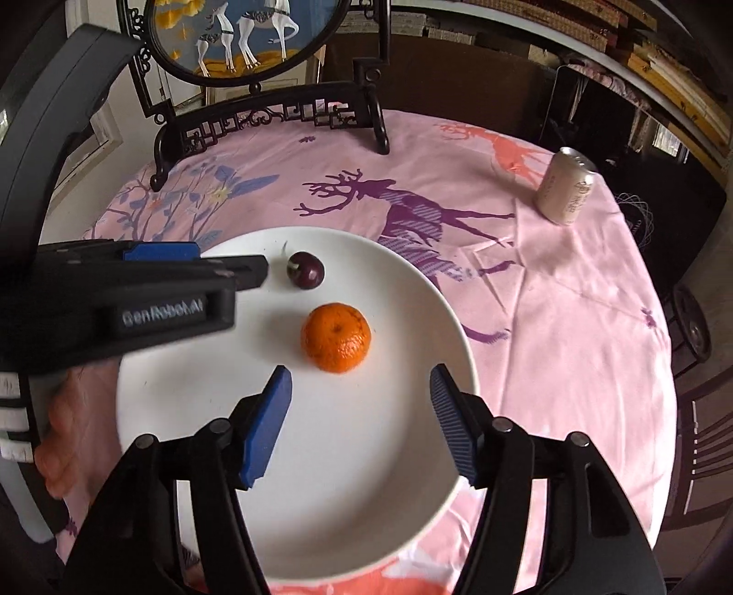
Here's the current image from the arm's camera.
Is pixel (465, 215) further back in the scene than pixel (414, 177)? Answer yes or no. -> No.
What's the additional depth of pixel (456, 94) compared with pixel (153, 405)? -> 59.7 centimeters.
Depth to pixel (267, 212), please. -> 28.3 centimeters.
